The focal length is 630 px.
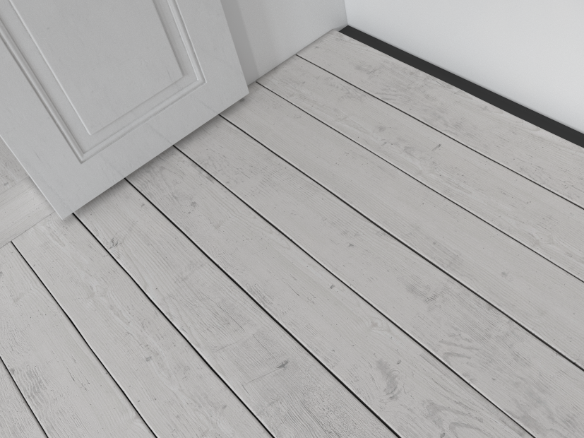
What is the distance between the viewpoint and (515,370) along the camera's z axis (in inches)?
48.4

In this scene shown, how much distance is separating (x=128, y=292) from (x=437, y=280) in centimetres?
75

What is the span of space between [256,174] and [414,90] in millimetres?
535

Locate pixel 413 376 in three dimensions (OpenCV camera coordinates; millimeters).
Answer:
(247, 320, 1264)

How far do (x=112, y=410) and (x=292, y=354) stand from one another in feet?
1.32

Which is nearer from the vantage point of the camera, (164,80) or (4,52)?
(4,52)

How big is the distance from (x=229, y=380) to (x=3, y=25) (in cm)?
92

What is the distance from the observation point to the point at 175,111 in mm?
1798

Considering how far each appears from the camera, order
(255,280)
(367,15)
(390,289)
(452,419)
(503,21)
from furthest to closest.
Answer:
(367,15) > (503,21) > (255,280) > (390,289) > (452,419)

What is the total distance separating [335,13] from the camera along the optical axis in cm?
210

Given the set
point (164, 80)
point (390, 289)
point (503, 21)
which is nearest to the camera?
point (390, 289)

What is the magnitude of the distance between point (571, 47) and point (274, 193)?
82 centimetres

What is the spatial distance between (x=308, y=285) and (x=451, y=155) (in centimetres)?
53

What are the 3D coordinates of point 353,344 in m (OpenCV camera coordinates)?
(0.13, 0.27, 1.34)

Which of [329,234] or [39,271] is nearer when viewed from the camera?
[329,234]

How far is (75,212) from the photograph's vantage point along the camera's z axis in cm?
178

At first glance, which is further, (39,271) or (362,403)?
(39,271)

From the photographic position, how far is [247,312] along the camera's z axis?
145 cm

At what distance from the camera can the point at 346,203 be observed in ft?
5.29

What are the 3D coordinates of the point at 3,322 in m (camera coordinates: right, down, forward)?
(-0.71, 0.26, 1.58)

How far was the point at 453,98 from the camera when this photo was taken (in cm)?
178

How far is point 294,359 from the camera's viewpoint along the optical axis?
135 centimetres

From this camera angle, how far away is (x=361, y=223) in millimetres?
1551
